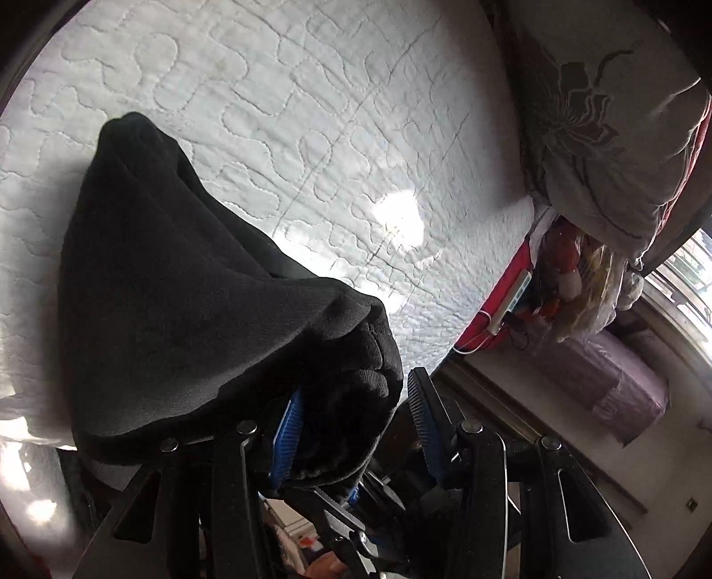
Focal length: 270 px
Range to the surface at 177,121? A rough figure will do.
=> That's 11 cm.
